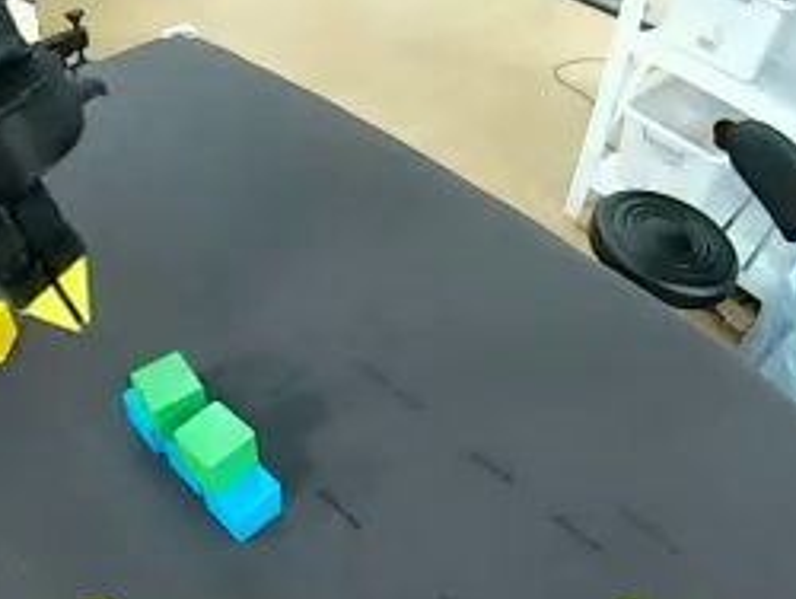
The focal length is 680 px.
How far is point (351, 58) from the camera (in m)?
2.31
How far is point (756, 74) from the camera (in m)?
1.22
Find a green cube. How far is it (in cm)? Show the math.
Location: (218, 447)
Edges: (190, 422), (244, 476)
Size in pixels = √((244 - 190)² + (476 - 422)²) = 76 px
Real size ≈ 3.7 cm
Distance = focal length × real size / size in pixels = 680 × 3.7 / 76 = 33.1 cm
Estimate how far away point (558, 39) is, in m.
2.64
